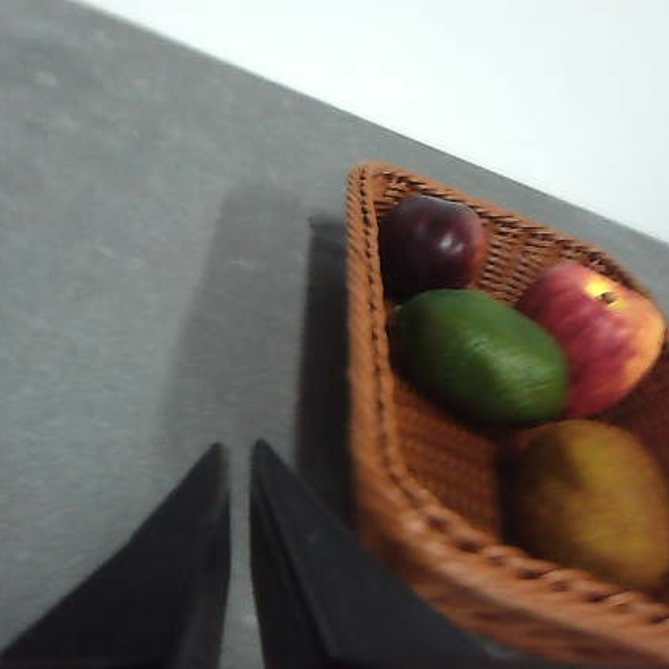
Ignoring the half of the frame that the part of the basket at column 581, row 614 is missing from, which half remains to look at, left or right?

right

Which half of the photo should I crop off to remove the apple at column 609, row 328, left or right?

right

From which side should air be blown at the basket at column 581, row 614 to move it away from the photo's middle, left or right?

left

